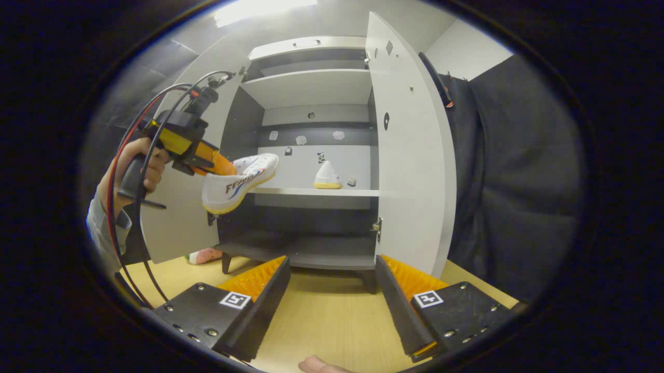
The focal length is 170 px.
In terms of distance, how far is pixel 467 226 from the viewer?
75.4 centimetres

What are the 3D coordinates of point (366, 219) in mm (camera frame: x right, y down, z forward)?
(136, 134, 644)

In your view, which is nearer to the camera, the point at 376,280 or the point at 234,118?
the point at 376,280

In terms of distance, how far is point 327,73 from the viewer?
16.81 inches

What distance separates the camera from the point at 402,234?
213mm

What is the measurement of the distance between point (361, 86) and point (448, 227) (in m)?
0.613

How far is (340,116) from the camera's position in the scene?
672 millimetres

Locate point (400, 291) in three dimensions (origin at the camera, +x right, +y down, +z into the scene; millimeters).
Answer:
(44, 74, 81)

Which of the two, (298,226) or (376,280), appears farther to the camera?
(298,226)

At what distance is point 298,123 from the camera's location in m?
0.683

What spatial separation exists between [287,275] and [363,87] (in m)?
0.669

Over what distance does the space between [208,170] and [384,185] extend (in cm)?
33.1

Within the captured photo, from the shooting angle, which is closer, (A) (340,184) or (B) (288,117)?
(A) (340,184)

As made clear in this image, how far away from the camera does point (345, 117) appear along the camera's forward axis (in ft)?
2.200

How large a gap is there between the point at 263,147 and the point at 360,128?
445 millimetres

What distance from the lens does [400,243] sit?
0.216 meters

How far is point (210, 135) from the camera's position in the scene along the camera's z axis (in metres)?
0.354
